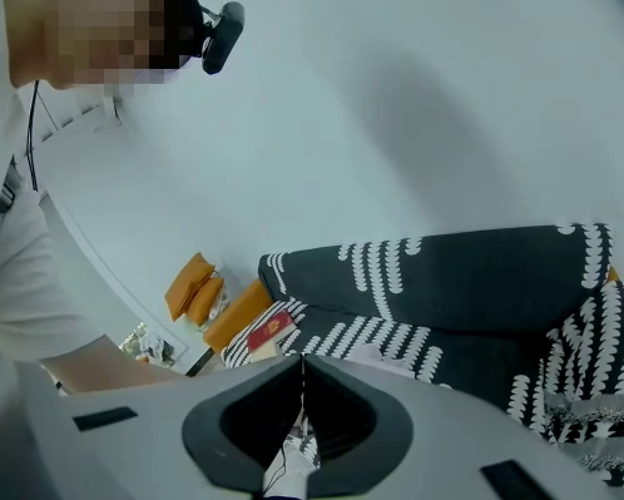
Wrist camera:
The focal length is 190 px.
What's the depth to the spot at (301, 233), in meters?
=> 0.848 m
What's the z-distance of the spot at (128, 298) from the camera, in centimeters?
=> 127.8 cm
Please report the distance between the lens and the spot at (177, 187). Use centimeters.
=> 146.0 cm
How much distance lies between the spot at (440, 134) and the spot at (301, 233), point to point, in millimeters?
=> 632 mm
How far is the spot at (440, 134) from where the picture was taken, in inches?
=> 13.3 in
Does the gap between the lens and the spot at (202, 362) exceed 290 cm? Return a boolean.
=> false
